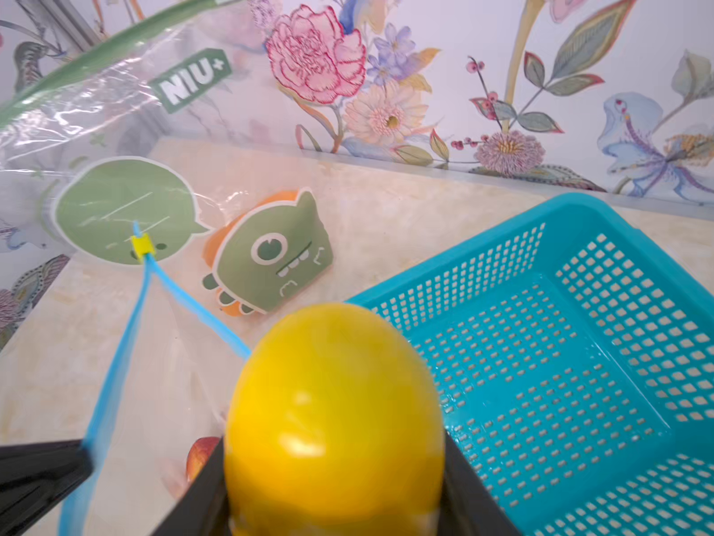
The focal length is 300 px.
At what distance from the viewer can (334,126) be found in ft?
1.666

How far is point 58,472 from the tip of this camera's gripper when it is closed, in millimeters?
129

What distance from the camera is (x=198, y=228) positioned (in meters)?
0.286

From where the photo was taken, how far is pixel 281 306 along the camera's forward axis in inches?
16.55

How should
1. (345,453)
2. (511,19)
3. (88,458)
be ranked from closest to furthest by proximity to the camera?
(345,453) → (88,458) → (511,19)

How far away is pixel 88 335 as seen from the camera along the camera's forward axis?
461 mm

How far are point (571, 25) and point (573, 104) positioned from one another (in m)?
0.090

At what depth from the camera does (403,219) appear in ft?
1.533

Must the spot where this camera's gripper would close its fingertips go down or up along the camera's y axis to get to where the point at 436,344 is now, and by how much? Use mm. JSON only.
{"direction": "down", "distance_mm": 39}

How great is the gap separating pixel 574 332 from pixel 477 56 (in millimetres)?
323

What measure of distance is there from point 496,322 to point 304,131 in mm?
431

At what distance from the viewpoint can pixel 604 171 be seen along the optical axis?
43.5 cm

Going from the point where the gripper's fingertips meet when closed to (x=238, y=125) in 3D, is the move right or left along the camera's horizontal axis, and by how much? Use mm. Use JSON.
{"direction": "left", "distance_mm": 104}

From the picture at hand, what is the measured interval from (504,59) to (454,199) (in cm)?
17.6

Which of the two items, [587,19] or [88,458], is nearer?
[88,458]

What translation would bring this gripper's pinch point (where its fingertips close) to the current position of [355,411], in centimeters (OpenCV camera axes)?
(0.3, -2.0, -3.4)

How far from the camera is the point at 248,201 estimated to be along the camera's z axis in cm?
30.1

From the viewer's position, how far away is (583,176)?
17.73 inches

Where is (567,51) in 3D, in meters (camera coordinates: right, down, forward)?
(0.227, -0.218, 0.326)

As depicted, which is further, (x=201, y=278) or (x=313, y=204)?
(x=313, y=204)

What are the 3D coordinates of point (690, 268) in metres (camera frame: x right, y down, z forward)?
(0.399, 0.000, 0.378)

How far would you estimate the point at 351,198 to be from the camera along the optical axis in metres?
0.498

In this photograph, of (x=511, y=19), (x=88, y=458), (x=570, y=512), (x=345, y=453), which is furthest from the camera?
(x=511, y=19)

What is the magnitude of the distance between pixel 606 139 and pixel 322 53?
39.0 cm

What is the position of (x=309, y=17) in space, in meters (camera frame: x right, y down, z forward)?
(-0.062, -0.296, 0.367)

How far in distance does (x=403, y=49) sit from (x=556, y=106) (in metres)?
0.202

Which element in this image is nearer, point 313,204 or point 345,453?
point 345,453
